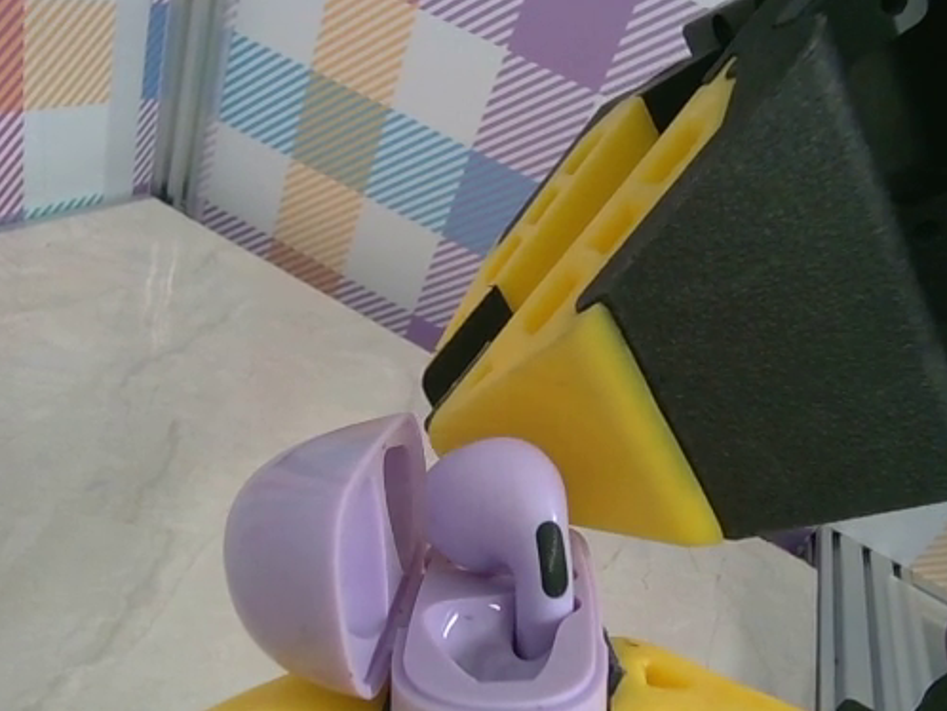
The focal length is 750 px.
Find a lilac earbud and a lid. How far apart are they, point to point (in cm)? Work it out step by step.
Lilac earbud: pixel (497, 497), depth ~ 7.6 cm
Lid: pixel (324, 535), depth ~ 6.2 cm
Gap across the image ~ 1.5 cm
Depth gap = 7.6 - 6.2 = 1.4 cm
Total distance = sqrt(gap across the image**2 + depth gap**2) = sqrt(1.5**2 + 1.4**2) = 2.1 cm
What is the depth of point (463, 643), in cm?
7.2
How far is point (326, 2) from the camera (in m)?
0.67
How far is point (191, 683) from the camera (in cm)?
35.5
